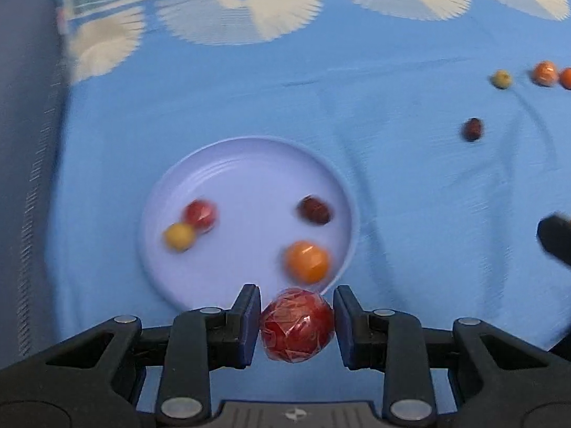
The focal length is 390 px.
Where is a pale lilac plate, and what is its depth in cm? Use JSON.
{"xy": [164, 211], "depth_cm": 36.5}
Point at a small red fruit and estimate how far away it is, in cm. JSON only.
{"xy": [200, 214], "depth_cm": 35.2}
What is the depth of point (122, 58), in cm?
53.4
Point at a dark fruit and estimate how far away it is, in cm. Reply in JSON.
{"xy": [472, 128], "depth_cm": 43.1}
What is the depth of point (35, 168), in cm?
36.7
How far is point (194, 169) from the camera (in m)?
0.391
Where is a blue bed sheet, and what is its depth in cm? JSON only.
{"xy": [416, 217], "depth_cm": 37.5}
